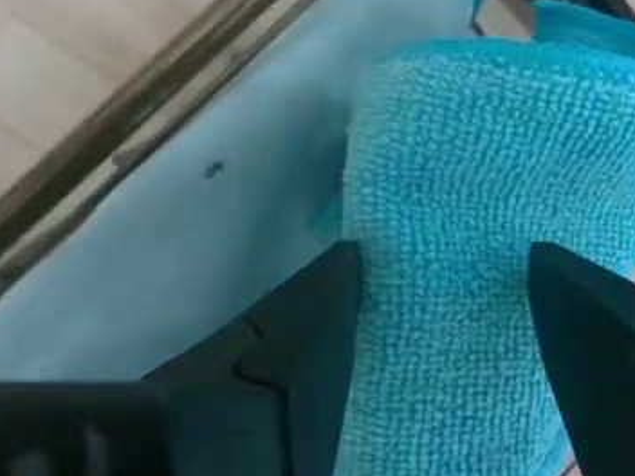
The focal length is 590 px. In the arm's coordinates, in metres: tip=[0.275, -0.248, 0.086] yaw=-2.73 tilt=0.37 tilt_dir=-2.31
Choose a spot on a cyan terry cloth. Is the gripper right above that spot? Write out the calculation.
Cyan terry cloth: pixel (513, 213)
Going straight down, the gripper lands at: (445, 261)
Offset right in the image ~ 0.013 m
Offset up in the image ~ 0.009 m
Image right, in the arm's axes = (cos(yaw), sin(yaw)) = (cos(-2.73), sin(-2.73)) = (-0.916, -0.400)
Image up, in the arm's axes = (-sin(yaw), cos(yaw)) = (0.400, -0.916)
Move = offset right * image right + offset up * image up = 0.013 * (-0.916, -0.400) + 0.009 * (0.400, -0.916) = (-0.008, -0.013) m
Goal = tip + move = (0.275, -0.248) + (-0.008, -0.013) = (0.267, -0.261) m
Distance to move = sqrt((-0.008)**2 + (-0.013)**2) = 0.015 m
Lined up (within 0.02 m)? 0.015 < 0.02, so yes
